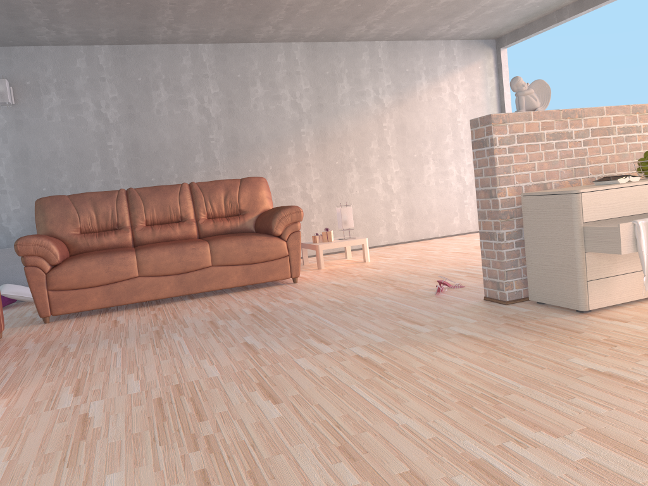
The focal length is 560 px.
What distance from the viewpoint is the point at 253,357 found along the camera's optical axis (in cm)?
264

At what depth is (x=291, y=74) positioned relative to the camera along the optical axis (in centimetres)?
641

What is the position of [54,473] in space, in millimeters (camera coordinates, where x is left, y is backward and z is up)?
(790, -1643, -675)

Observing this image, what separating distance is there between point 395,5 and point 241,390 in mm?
4498

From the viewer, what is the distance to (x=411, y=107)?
6941 mm

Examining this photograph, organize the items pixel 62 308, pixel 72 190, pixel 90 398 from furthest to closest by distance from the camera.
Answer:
pixel 72 190, pixel 62 308, pixel 90 398

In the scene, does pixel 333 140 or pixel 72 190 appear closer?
pixel 72 190

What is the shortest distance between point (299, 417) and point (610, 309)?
5.92 feet

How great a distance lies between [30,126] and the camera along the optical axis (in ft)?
18.2

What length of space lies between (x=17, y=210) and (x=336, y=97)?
3.63m

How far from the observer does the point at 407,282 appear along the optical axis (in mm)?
4194

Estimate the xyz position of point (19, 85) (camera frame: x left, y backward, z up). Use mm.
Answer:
(2981, -5502, 1542)

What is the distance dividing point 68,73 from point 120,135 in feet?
2.51

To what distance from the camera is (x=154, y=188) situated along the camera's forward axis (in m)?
5.09

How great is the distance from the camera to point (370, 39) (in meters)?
6.64

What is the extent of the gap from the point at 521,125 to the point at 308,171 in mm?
3654

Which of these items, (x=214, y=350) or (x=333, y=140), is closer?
(x=214, y=350)

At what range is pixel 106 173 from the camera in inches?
229

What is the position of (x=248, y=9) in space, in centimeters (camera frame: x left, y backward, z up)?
(69, -515, 214)

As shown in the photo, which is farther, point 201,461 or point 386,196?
point 386,196

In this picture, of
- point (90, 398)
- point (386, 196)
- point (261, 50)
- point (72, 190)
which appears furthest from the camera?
point (386, 196)

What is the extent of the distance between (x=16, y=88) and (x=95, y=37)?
3.05 ft

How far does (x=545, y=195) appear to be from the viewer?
2.88 m
